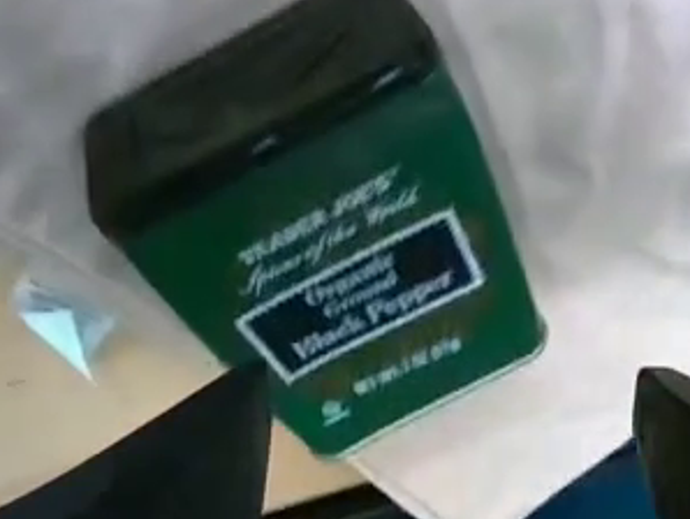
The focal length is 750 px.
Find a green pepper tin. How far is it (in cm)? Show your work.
Position in the image: (295, 193)
Opposite edges: (176, 310), (478, 144)
Span in pixels = √((478 - 176)² + (310 - 144)²) = 345 px
Actual span ≈ 5.8 cm
Depth = focal length · actual span / span in pixels = 750 · 5.8 / 345 = 12.6 cm
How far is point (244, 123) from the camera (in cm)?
11.2
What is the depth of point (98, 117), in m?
0.120
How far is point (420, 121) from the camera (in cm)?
11.9
